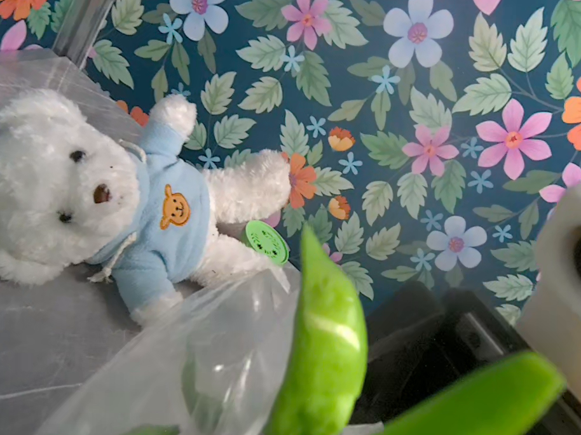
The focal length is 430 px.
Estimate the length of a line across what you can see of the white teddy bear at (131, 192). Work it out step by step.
Physical size ≈ 17.3 cm
Edges: (103, 278), (163, 99)
Size in the image = √((163 − 103)² + (278 − 99)²) = 189 px
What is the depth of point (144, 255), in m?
0.388
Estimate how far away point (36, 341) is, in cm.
33.1
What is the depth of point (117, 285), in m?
0.391
